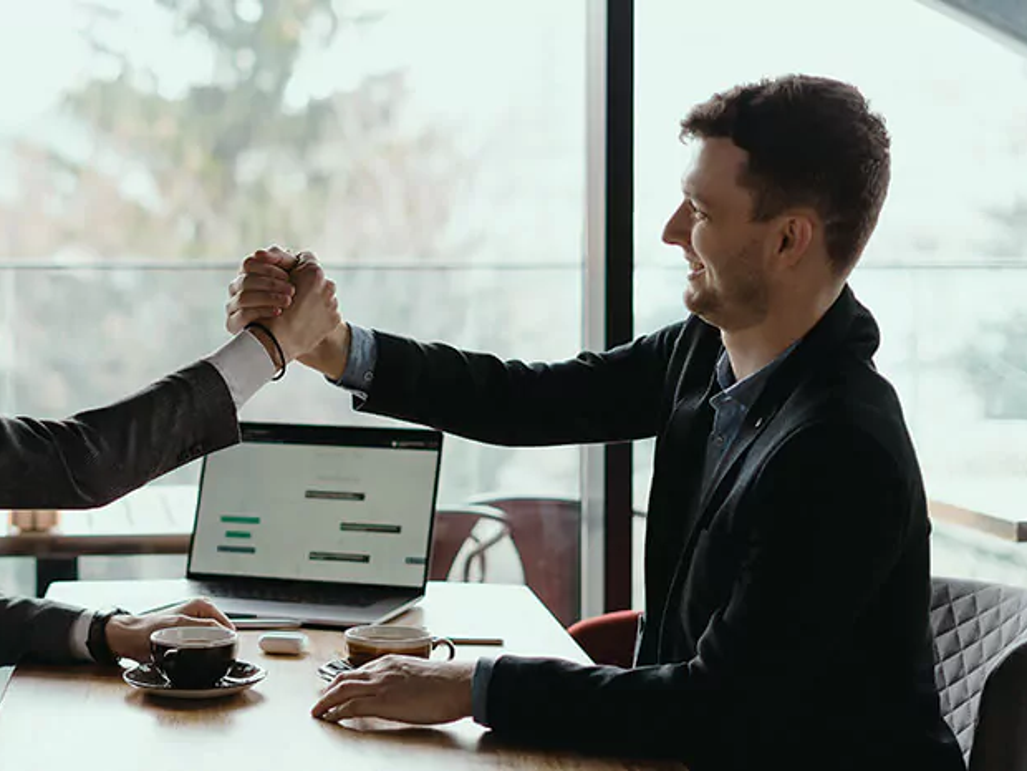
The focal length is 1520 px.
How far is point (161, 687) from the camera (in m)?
1.747
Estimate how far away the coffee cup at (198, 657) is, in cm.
171.8
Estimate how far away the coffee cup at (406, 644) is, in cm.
179.2
